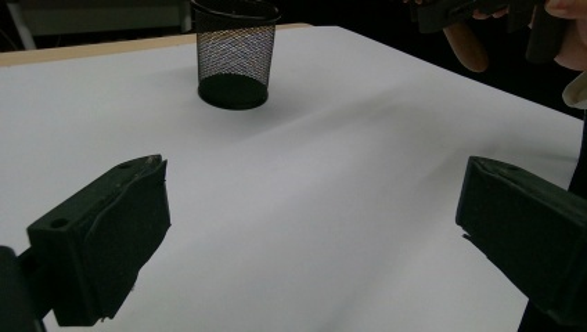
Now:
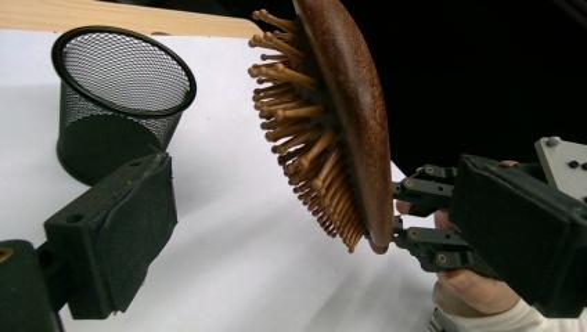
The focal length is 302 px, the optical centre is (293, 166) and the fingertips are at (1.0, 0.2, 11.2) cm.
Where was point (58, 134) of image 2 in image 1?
[198, 84]
